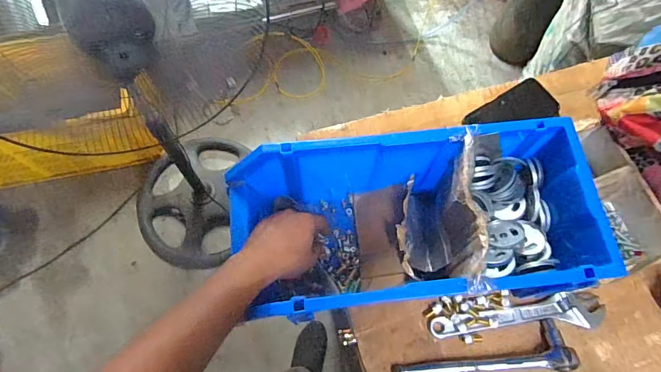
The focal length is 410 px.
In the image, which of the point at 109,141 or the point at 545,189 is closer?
the point at 545,189

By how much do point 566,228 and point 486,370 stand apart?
0.702 feet

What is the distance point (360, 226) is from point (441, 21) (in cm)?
147.8

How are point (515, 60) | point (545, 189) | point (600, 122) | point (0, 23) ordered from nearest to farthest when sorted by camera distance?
point (545, 189) → point (600, 122) → point (0, 23) → point (515, 60)

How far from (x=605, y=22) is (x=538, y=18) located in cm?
46.2

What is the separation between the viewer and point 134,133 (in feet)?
4.847

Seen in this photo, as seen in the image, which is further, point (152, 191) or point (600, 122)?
point (152, 191)

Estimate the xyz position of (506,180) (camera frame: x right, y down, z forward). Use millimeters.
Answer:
(245, -7, 565)

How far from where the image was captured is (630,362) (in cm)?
57.3

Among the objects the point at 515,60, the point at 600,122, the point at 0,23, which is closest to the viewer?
the point at 600,122

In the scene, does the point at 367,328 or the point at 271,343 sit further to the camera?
the point at 271,343

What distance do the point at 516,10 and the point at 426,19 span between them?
15.26 inches

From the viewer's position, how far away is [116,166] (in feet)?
4.943

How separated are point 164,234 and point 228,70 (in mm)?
691

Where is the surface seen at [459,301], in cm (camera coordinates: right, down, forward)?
(18.5, 16.7, 58.6)

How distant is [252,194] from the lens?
0.561 meters

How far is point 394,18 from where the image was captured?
1.806 m

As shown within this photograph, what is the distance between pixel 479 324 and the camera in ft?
1.875

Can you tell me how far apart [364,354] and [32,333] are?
1.351 m

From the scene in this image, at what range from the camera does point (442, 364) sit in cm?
56.3

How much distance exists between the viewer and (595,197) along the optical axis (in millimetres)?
478

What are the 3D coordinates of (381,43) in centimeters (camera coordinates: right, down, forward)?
(22.1, -61.6, 175.9)

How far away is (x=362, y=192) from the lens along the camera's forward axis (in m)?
0.632
